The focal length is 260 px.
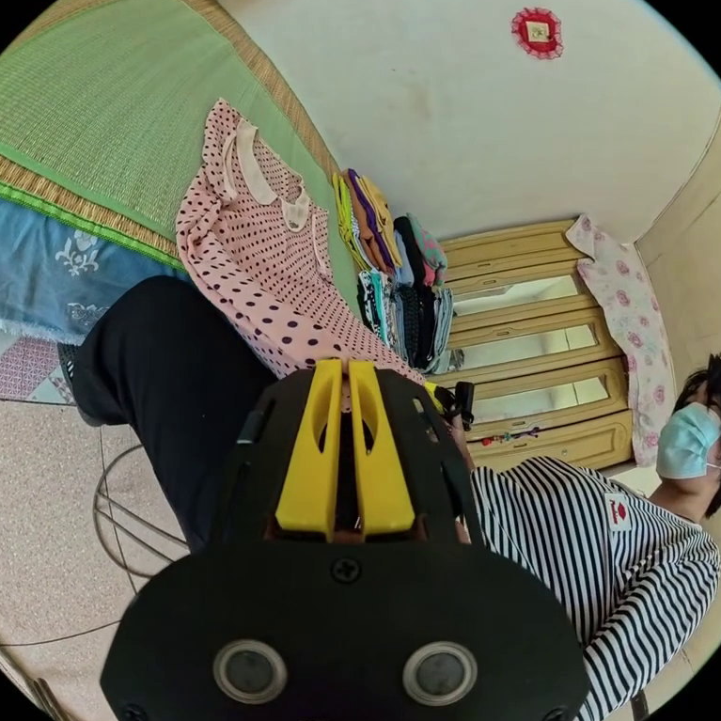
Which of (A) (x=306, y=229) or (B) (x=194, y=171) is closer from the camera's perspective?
(B) (x=194, y=171)

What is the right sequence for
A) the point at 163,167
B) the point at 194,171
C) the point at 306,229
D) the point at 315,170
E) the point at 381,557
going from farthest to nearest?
the point at 315,170
the point at 306,229
the point at 194,171
the point at 163,167
the point at 381,557

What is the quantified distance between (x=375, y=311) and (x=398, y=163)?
863 mm

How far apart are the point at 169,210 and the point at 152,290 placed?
0.115 m

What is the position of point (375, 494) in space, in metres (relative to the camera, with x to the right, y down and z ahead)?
(0.004, 0.037, 0.067)

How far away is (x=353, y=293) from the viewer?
993mm

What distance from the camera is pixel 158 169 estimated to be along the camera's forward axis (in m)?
0.230

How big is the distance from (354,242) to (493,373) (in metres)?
1.273

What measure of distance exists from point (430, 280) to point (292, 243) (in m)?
1.100

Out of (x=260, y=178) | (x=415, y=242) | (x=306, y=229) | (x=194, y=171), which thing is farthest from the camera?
(x=415, y=242)

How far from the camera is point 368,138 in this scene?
0.994 metres

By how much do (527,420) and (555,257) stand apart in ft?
3.948

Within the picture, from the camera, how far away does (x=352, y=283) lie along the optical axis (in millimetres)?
993

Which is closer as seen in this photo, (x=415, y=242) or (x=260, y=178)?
(x=260, y=178)

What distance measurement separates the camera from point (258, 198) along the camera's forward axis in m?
0.447

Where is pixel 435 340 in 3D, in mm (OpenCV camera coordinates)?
(385, -103, 1325)

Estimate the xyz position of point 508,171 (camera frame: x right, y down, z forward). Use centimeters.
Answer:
(88.6, -112.2, 120.0)

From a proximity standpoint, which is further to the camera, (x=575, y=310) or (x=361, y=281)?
(x=575, y=310)

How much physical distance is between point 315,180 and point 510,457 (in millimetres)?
1848

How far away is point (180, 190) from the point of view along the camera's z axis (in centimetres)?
26.9

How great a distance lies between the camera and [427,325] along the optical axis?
1358mm

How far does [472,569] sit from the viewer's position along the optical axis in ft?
0.146

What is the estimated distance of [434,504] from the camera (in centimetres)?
6.4
